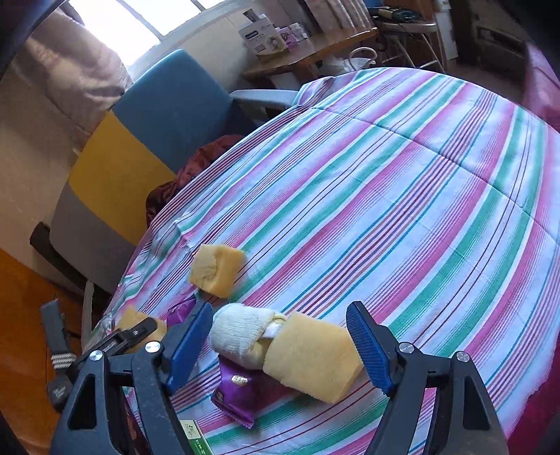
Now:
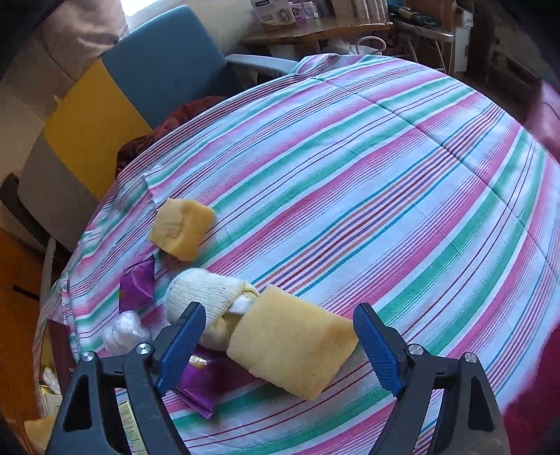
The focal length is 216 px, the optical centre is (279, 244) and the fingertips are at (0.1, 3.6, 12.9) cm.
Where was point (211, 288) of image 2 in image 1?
[247, 319]
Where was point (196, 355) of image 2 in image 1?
[238, 375]
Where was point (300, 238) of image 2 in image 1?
[319, 268]
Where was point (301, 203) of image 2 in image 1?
[317, 236]
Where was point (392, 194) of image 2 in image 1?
[396, 215]
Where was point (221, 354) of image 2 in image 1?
[259, 371]
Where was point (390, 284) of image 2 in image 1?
[400, 298]
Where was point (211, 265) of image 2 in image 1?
[246, 299]
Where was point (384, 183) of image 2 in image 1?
[388, 205]
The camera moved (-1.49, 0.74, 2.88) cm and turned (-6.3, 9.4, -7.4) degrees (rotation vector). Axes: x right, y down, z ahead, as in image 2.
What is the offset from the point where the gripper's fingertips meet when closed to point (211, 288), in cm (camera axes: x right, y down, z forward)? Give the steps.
Same point in image 1: (247, 319)
Lens distortion: small
Corrected for the turn = (247, 319) rotated by (6.3, -9.4, 7.4) degrees = (203, 289)
Parallax in x = 203 - 211 = -8 px, too small to triangulate
Estimated depth: about 14.3 cm
Right of the camera: about -4.7 cm
Down from the camera: about 3.1 cm
From the fingertips = (right, down, depth) - fingertips = (-4.7, 3.1, 14.3) - (0.1, 3.6, 12.9) = (-4.8, -0.5, 1.4) cm
Between the fingers? maybe
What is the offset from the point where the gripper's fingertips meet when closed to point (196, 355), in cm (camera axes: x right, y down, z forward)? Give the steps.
Same point in image 1: (238, 375)
Lens distortion: too large to triangulate
Estimated depth: about 13.7 cm
Right of the camera: about -6.2 cm
Down from the camera: about 8.2 cm
From the fingertips = (right, down, depth) - fingertips = (-6.2, 8.2, 13.7) - (0.1, 3.6, 12.9) = (-6.3, 4.6, 0.8) cm
Between the fingers? no
